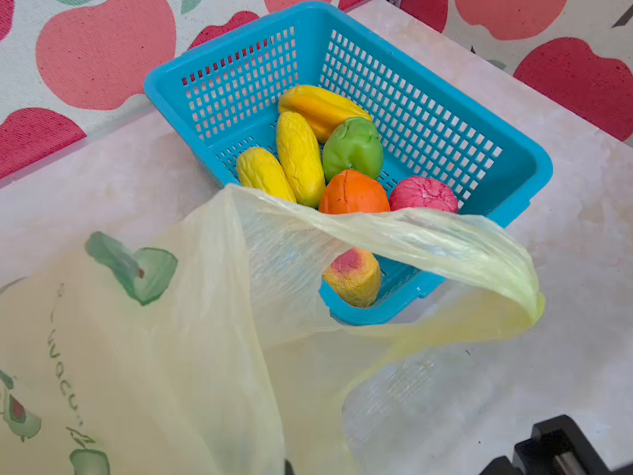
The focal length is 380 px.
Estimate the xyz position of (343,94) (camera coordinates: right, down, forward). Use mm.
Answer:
(31, -174, 520)

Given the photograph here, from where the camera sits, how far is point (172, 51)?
54.1cm

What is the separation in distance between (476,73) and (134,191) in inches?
20.46

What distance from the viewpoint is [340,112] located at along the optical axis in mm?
475

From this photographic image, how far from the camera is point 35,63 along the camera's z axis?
0.425 metres

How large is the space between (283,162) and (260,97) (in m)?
0.119

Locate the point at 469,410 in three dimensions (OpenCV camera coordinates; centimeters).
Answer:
(13.4, 14.5, 35.3)

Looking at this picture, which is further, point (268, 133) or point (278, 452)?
point (268, 133)

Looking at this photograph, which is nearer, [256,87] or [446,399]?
[446,399]

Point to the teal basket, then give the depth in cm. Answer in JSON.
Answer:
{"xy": [518, 155], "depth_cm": 39.1}

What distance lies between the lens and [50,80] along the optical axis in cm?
44.6

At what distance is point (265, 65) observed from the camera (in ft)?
1.615

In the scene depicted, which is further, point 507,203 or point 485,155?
point 485,155

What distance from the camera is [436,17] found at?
2.452ft

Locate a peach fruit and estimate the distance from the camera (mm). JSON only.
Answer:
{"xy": [352, 276], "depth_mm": 332}

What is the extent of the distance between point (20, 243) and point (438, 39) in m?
0.663

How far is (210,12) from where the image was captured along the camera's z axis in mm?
551

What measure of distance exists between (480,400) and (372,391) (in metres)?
0.097

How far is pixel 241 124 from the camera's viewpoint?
507mm
